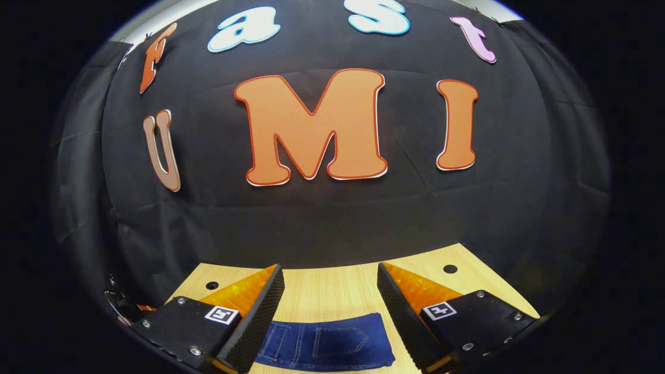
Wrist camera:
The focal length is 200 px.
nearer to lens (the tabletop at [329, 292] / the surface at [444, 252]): the tabletop at [329, 292]
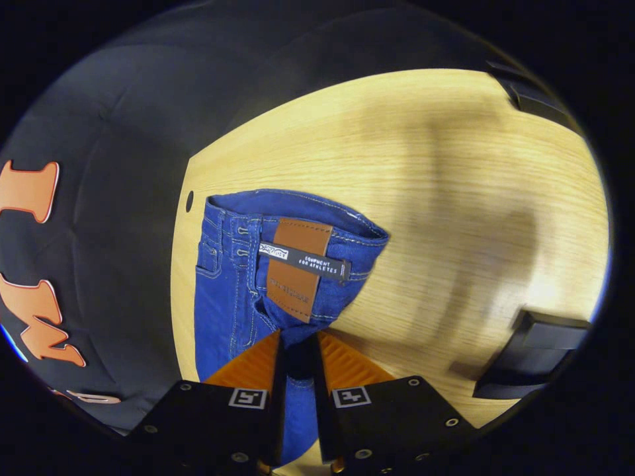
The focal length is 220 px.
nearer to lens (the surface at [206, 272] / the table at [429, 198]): the table at [429, 198]
